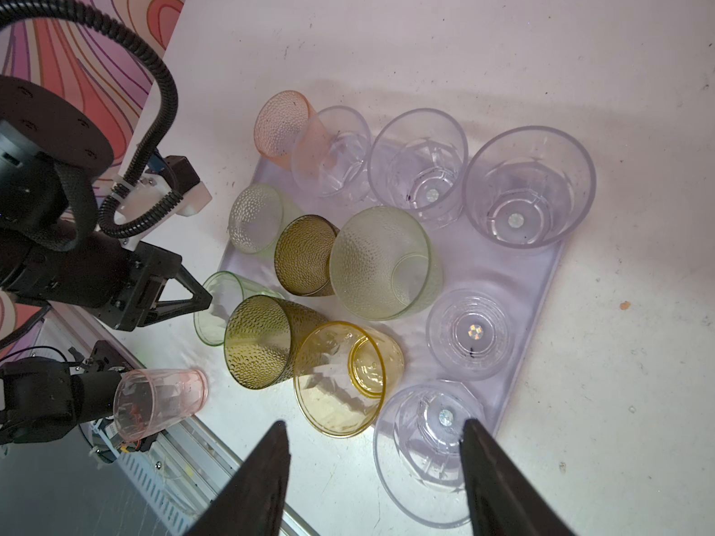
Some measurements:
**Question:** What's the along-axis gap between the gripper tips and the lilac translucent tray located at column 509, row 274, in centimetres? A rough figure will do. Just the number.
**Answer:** 19

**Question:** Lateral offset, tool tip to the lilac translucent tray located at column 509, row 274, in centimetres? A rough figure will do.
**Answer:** right by 13

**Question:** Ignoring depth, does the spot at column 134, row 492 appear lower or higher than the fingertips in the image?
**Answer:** lower

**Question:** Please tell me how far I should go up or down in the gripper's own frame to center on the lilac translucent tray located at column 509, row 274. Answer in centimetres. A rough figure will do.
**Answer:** down by 5

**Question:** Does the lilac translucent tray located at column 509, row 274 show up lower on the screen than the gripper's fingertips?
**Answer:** no

